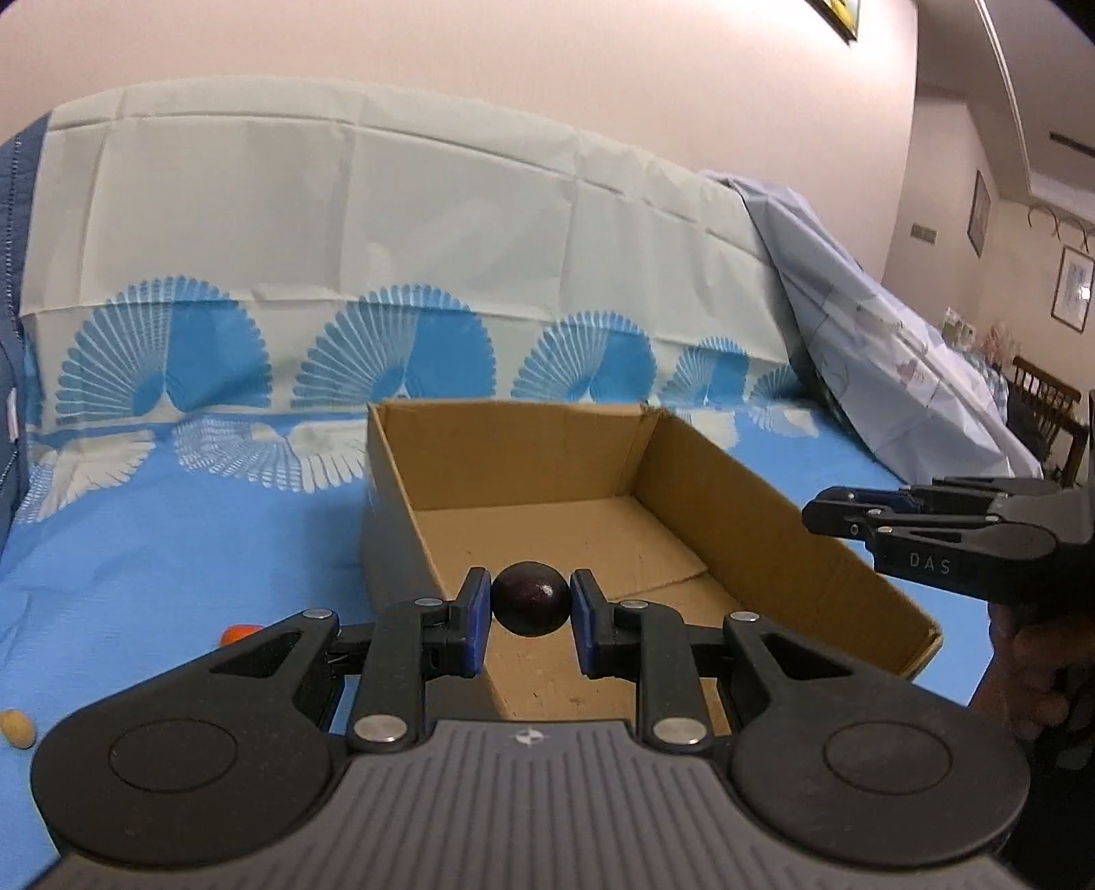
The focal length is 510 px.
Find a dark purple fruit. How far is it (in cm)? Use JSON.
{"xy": [530, 594], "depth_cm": 13.5}
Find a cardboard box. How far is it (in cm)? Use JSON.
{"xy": [621, 492], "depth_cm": 52.3}
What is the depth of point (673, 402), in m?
0.888
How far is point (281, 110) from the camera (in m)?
0.428
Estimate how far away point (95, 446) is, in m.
0.411
